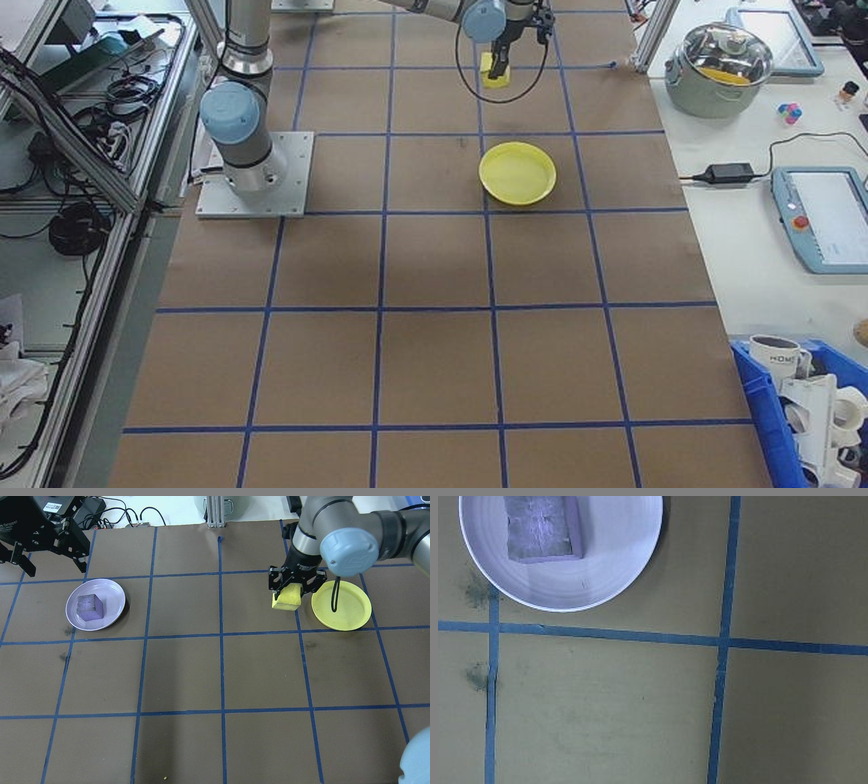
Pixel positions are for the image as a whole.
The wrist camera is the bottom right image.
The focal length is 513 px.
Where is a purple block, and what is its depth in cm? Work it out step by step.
Location: (542, 521)
Endpoints: (507, 526), (579, 520)
Apparent size = √((579 - 507)² + (526 - 520)²) = 72 px
Physical size ≈ 6.9 cm
Distance from the camera = focal length × physical size / apparent size = 513 × 6.9 / 72 = 49.2 cm
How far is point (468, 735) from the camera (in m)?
0.556
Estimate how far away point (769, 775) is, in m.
0.544
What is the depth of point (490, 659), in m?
0.545
